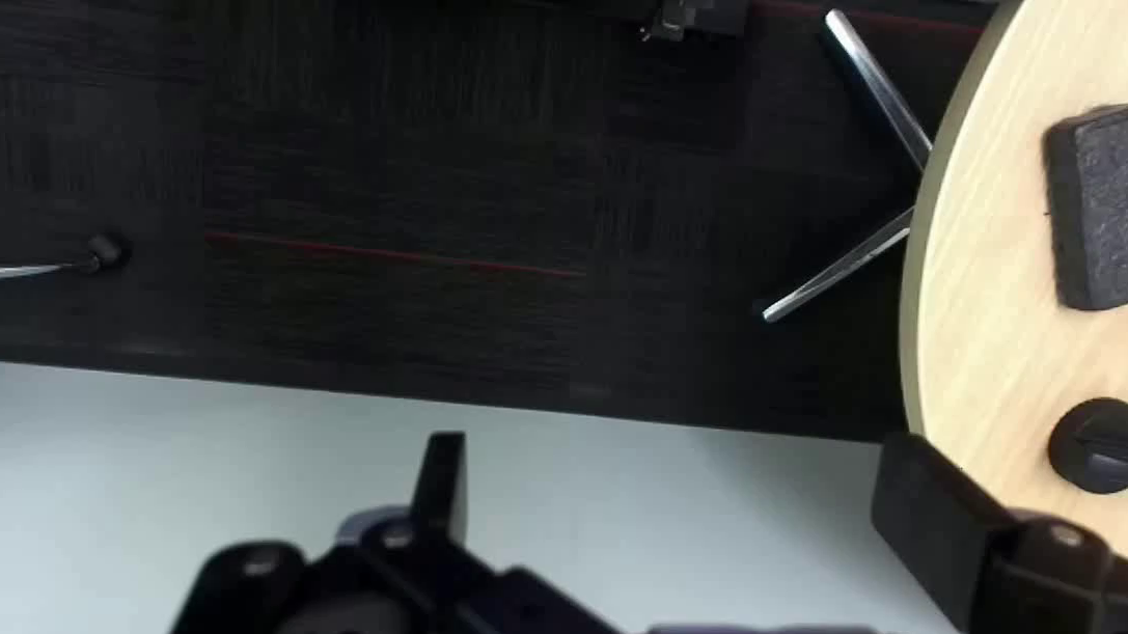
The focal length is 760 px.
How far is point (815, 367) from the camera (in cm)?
129.8
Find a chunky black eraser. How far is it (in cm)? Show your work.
Position in the image: (1103, 141)
Edge pixels: (1096, 109), (1114, 308)
Apparent size = √((1114 − 1096)² + (308 − 109)²) = 200 px
Real size ≈ 12.7 cm
Distance = focal length × real size ÷ apparent size = 760 × 12.7 ÷ 200 = 48.3 cm
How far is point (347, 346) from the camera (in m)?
1.276
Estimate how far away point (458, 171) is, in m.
1.192
